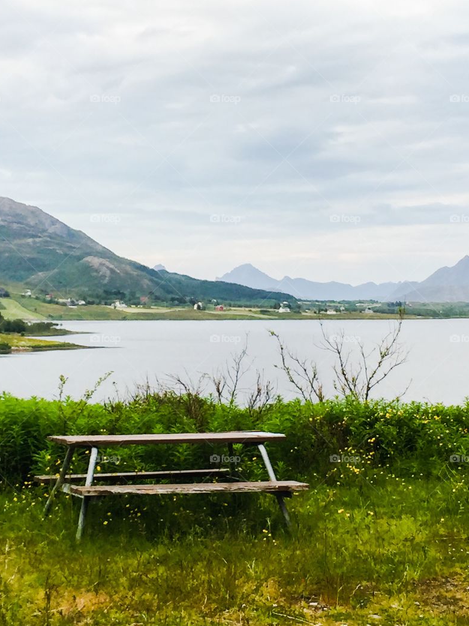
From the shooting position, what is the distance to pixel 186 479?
29.5ft

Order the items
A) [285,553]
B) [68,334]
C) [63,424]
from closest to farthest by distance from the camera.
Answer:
[285,553] → [63,424] → [68,334]

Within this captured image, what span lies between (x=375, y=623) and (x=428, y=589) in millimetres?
1043

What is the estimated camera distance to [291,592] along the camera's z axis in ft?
20.7

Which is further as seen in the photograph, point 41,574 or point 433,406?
point 433,406

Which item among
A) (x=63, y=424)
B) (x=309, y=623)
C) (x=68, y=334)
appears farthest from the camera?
(x=68, y=334)

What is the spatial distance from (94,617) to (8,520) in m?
2.91

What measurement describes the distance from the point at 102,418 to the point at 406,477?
413cm

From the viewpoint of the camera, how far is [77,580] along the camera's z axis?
6.31 m

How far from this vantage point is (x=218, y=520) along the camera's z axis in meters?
8.04

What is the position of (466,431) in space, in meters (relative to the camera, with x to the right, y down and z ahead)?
(3.35, 1.72, 11.26)

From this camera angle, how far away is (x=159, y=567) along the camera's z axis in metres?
6.71

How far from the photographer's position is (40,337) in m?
44.8

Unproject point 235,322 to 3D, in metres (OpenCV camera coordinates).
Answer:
(0.02, 0.22, 18.82)

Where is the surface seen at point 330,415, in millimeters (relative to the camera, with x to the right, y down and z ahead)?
(1406, 1501, 11335)

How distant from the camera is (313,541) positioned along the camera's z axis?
765 centimetres

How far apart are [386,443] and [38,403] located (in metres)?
4.94

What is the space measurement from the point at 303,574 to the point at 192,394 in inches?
201

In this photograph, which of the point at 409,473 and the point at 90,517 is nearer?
the point at 90,517

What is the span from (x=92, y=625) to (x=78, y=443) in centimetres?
251

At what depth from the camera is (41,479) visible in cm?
845

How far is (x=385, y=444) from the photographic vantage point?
438 inches

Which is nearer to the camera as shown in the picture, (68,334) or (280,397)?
(280,397)
